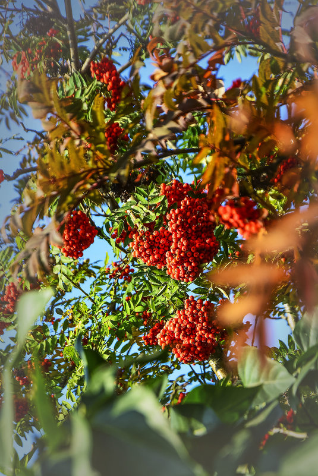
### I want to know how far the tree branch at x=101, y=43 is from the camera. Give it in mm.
Approx. 808 mm

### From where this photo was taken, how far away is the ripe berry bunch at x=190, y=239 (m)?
Approx. 0.579 m

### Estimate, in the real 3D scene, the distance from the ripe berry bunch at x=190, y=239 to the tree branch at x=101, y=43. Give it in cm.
Approx. 47.4 cm

